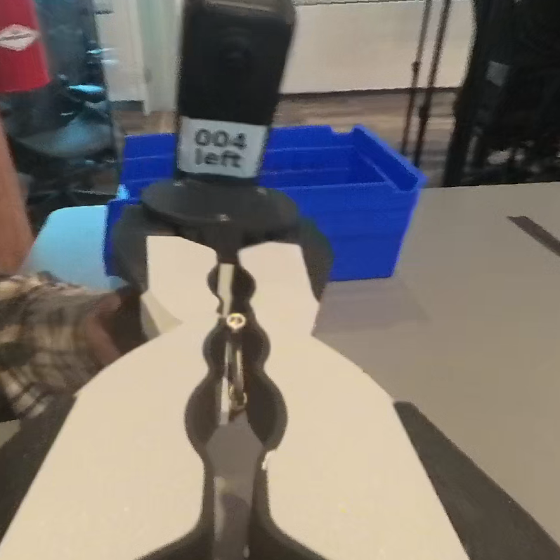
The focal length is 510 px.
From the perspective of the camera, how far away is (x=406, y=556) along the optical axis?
2.55 inches

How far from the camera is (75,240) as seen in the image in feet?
2.008

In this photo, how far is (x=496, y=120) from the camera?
230.0 centimetres

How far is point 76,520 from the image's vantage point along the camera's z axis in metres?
0.065

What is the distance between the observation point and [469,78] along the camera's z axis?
1.295 metres

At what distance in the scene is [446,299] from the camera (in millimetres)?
506

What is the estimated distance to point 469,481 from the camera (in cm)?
7.8

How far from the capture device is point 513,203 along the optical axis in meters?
0.725

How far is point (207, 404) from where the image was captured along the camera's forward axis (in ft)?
0.324
